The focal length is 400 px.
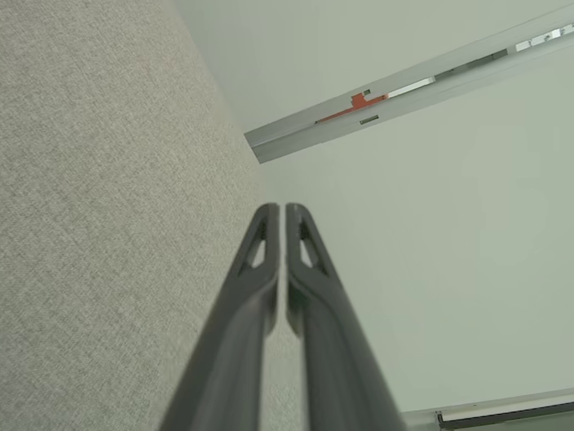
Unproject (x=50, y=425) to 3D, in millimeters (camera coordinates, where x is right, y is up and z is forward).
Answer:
(-96, -86, 159)

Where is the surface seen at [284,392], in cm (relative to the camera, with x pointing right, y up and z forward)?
(-0.2, -14.9, 34.3)

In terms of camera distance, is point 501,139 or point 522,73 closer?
point 522,73

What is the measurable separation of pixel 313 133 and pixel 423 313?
53.8 centimetres

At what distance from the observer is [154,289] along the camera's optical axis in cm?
23.1

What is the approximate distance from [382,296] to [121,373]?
853mm

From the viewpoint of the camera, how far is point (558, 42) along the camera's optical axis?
2.105ft

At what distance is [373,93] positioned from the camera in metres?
0.715

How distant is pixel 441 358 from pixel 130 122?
3.499 ft

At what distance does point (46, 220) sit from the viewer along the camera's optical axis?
0.177m

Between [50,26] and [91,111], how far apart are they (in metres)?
0.052

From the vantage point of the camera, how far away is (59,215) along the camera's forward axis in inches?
7.26

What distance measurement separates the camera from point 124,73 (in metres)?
0.261

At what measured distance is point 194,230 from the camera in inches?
11.12

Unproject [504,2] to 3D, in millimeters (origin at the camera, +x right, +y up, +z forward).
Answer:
(343, 336, 614)

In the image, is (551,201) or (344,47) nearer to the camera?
(344,47)

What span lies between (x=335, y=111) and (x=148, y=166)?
543 mm

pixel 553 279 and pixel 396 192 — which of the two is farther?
pixel 553 279

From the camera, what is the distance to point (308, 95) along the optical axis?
72.7 cm

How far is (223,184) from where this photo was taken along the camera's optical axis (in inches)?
13.75

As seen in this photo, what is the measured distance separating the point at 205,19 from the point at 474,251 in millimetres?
721

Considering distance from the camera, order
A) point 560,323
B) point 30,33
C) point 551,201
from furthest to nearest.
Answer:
point 560,323
point 551,201
point 30,33

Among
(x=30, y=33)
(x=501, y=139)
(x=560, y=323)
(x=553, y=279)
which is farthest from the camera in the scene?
(x=560, y=323)
